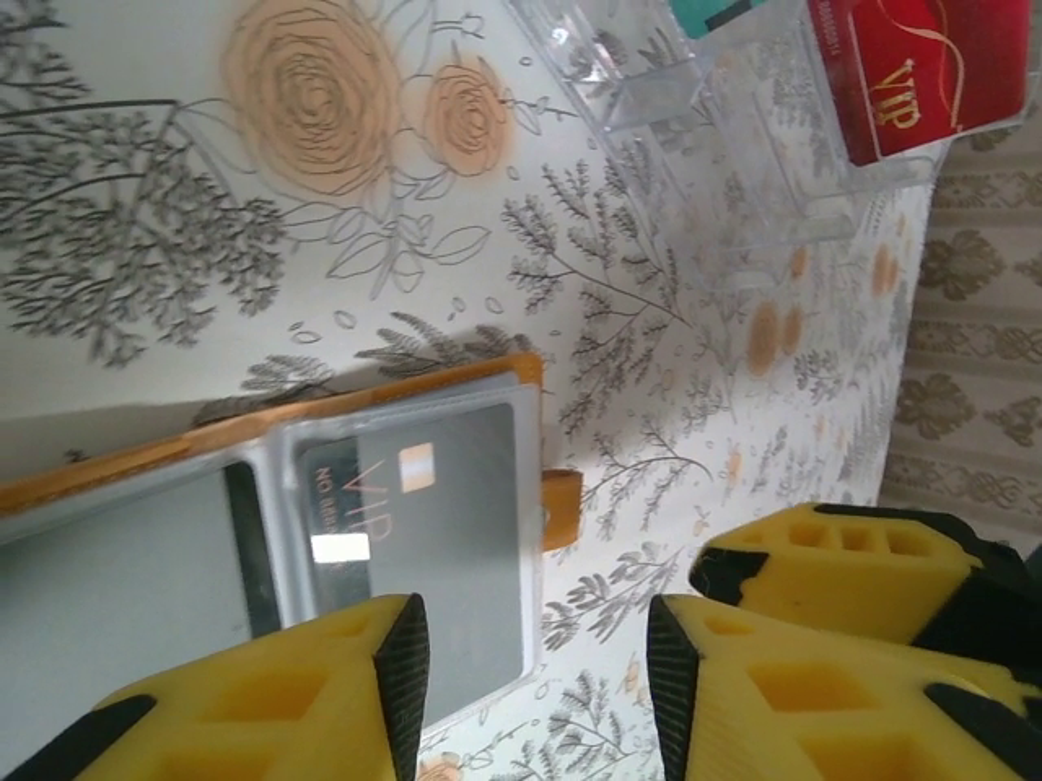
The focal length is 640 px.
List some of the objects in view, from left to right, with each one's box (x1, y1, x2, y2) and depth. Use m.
- brown card holder: [0, 353, 581, 550], 0.190 m
- gray VIP card: [300, 404, 524, 724], 0.158 m
- clear plastic card stand: [506, 0, 946, 288], 0.266 m
- red VIP card: [809, 0, 1031, 166], 0.207 m

